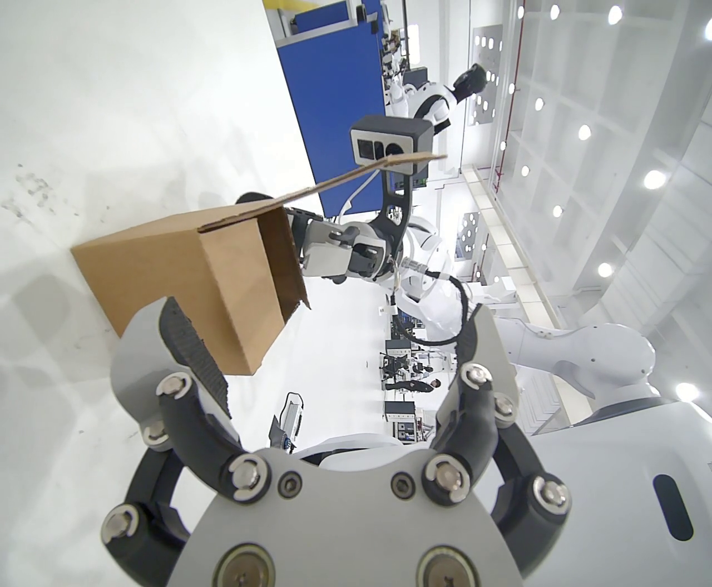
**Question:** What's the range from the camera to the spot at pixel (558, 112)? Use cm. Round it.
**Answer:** About 497 cm.

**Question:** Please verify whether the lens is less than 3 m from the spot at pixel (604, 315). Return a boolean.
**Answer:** False

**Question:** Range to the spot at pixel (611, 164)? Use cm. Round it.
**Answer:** About 426 cm.

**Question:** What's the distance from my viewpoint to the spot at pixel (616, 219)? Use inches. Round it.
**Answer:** About 177 in.

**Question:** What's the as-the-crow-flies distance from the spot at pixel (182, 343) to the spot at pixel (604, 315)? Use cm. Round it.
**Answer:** About 729 cm.

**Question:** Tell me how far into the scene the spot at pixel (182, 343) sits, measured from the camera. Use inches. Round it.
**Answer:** About 3 in.

